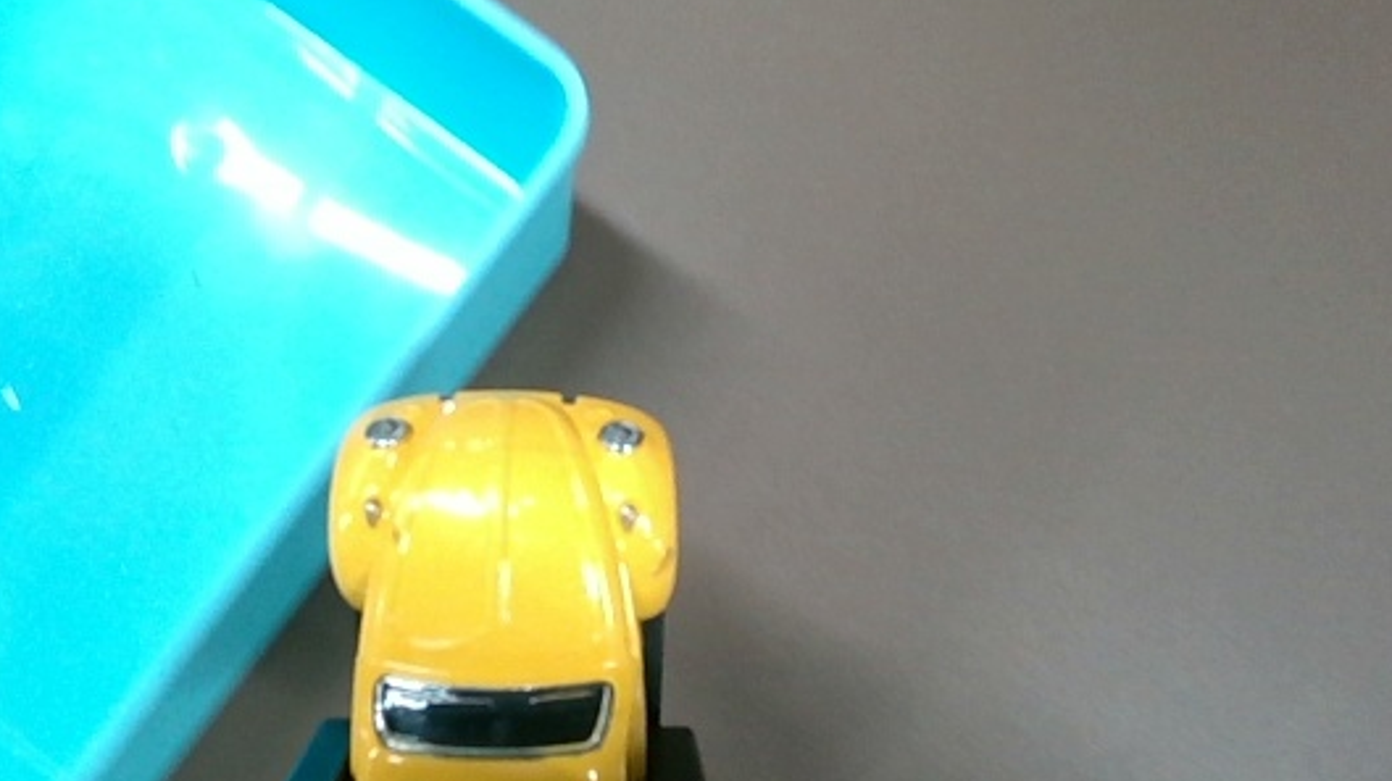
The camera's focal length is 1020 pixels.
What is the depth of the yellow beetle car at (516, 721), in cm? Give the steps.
Real size ≈ 3.7 cm
Endpoints: (353, 721), (648, 721)
Size in pixels = 648 − 353 = 295 px
Distance from the camera = focal length × real size ÷ size in pixels = 1020 × 3.7 ÷ 295 = 12.8 cm
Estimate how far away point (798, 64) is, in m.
0.303
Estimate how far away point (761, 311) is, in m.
0.300
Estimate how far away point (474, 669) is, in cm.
12.5
